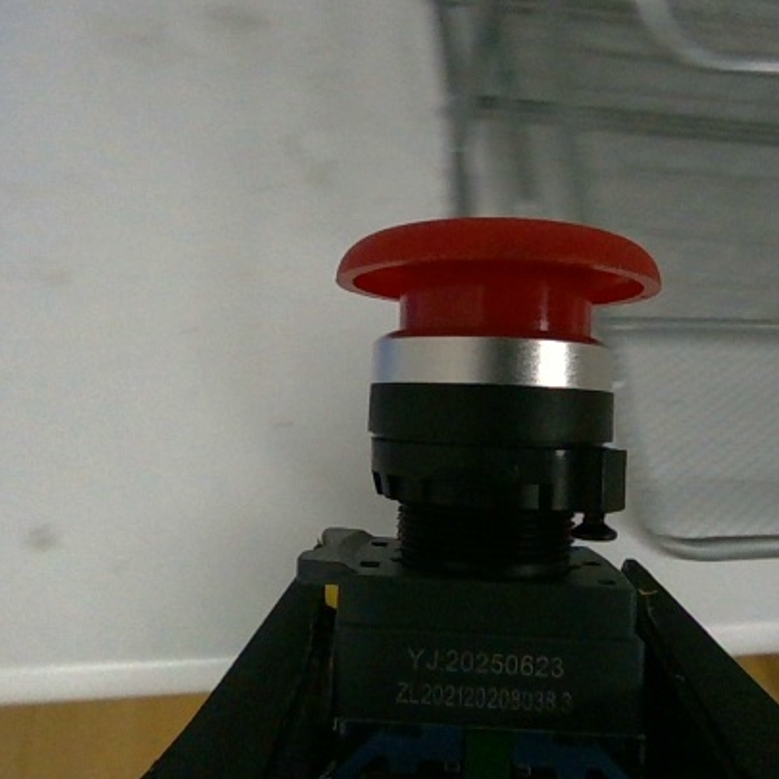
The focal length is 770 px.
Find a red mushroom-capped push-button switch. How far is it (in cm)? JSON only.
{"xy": [481, 276], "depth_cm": 8.2}
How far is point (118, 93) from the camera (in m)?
0.40
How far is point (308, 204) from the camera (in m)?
0.38
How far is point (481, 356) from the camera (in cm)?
8.0
